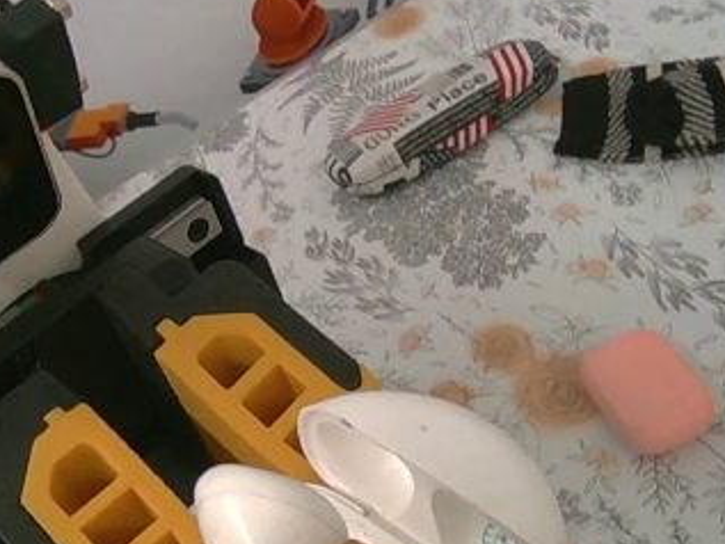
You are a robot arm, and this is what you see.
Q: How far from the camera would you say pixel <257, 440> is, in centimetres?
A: 15.7cm.
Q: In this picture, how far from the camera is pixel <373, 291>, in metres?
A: 0.538m.
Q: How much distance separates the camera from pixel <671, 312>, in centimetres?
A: 46.8cm.
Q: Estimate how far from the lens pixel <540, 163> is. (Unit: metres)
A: 0.566m.
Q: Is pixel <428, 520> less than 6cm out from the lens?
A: Nope.
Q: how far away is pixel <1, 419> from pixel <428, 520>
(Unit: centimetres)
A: 8.2cm.
